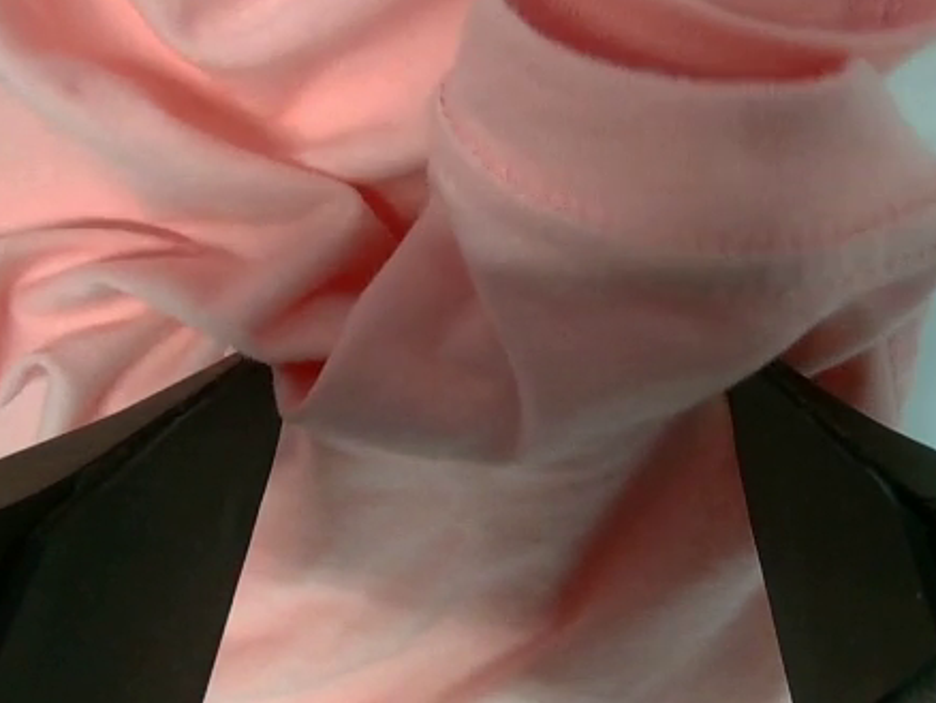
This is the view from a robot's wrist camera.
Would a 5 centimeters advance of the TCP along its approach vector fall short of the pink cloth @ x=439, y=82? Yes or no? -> No
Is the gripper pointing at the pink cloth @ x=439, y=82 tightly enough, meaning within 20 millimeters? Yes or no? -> No
